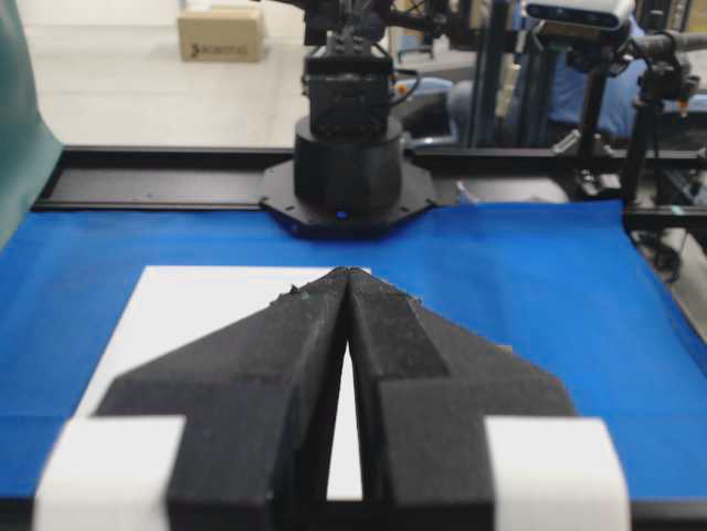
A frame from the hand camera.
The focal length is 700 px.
Of pixel (478, 116) and pixel (21, 379), which has the smaller depth?
pixel (21, 379)
Which of pixel (192, 139) and pixel (405, 277) is at the greater distance from the camera?
pixel (192, 139)
what is the distance from camera to pixel (63, 49) minus the distance to pixel (34, 340)
Roughly is fine.
around 402 centimetres
How far back from the lens is pixel (189, 172)? Roughly is fine.
around 88 centimetres
So how far is pixel (478, 116) from pixel (63, 49)? Roughly is fine.
around 316 centimetres
